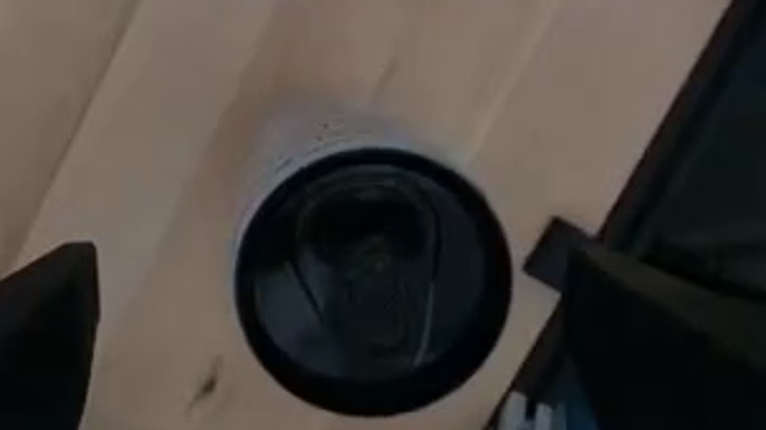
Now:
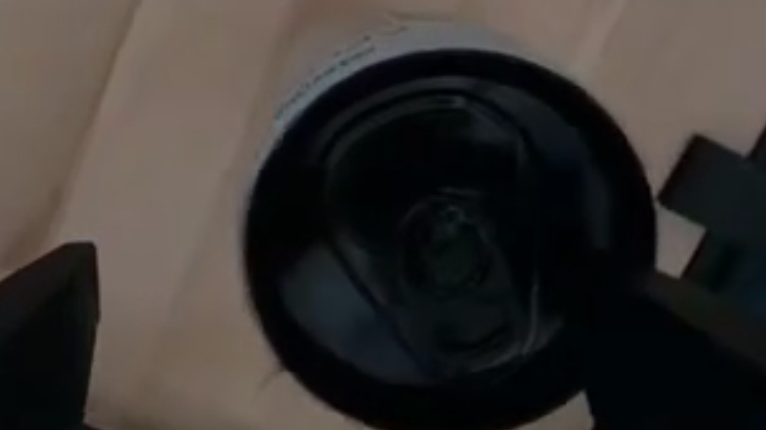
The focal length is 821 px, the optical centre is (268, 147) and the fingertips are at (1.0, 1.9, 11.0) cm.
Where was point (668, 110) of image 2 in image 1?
[535, 194]
